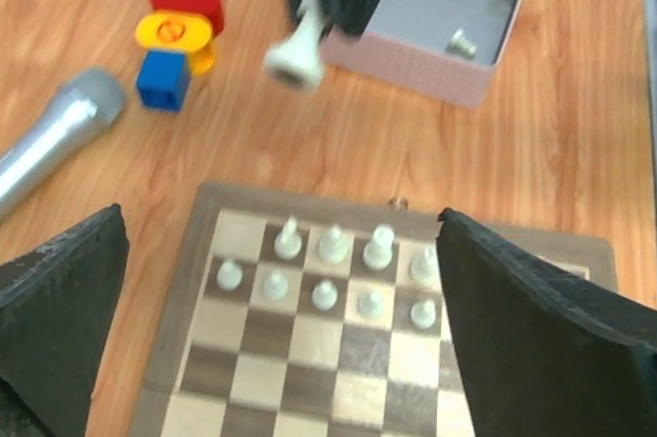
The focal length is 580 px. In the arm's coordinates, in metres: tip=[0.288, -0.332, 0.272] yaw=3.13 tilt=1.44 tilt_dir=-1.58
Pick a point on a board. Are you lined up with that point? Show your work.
Board: at (291, 385)
Where the gripper would land if it went straight down: (307, 385)
Error right in the image ≈ -0.010 m
Error up in the image ≈ 0.001 m
Image right, in the arm's axes = (cos(yaw), sin(yaw)) = (cos(3.13), sin(3.13)) = (-1.000, 0.012)
Image up, in the arm's axes = (-sin(yaw), cos(yaw)) = (-0.012, -1.000)
Move = error right · image right + error up · image up = -0.010 · (-1.000, 0.012) + 0.001 · (-0.012, -1.000) = (0.010, -0.001) m
Target = tip + move = (0.288, -0.332) + (0.010, -0.001) = (0.298, -0.333) m
Length of the move = √(0.010² + (-0.001)²) = 0.010 m
Lined up (within 0.02 m)? 0.010 < 0.02, so yes
